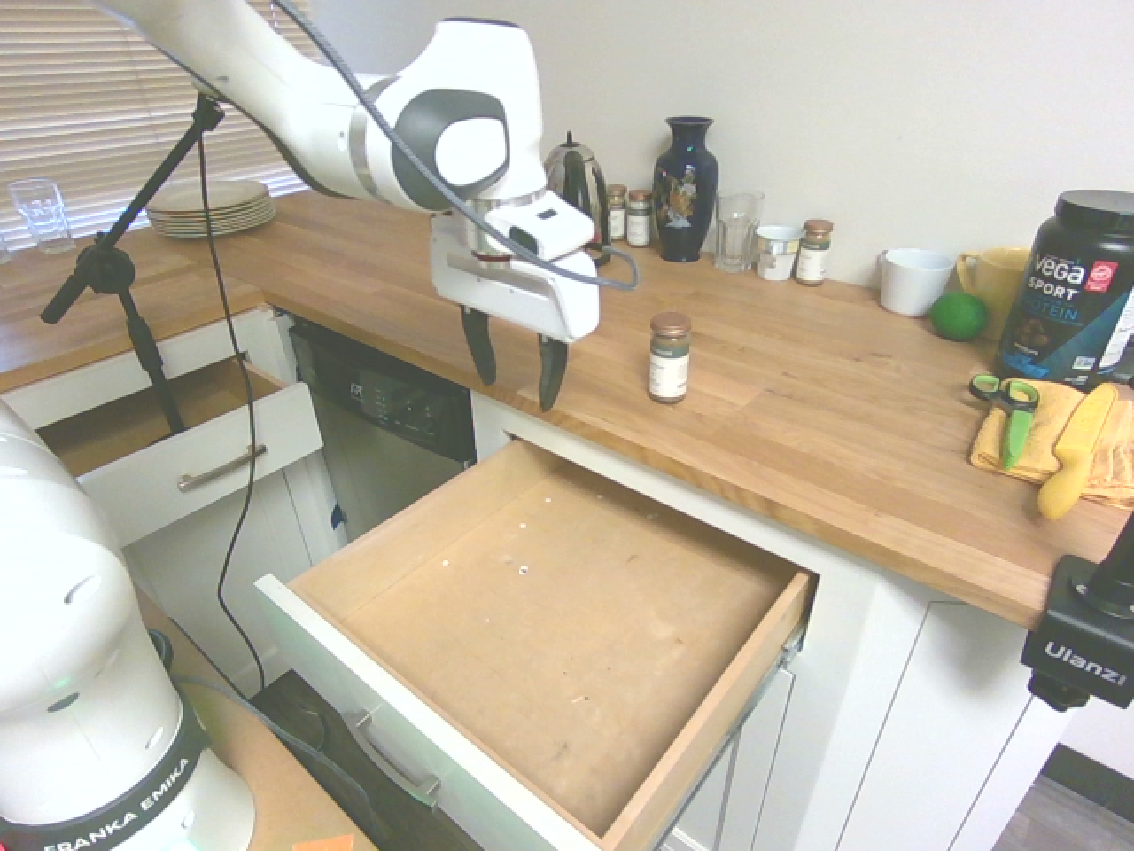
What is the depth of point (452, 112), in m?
0.488
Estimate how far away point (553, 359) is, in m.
0.672
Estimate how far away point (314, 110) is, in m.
0.527
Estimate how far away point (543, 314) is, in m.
0.636
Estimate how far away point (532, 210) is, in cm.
59.8
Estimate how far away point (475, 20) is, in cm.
52.1
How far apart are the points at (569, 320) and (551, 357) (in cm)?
6.4
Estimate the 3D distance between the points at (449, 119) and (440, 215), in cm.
20.9
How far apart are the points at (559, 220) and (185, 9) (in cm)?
30.5
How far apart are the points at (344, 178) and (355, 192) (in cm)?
1.5
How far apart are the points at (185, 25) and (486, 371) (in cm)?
41.5
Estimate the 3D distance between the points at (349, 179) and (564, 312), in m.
0.205
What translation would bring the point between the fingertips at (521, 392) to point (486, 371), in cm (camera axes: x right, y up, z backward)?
-3.9, 2.3, -0.6
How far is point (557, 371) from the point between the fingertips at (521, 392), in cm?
7.0
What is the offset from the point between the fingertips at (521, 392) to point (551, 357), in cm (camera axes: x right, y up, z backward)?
3.4, 3.1, 7.6
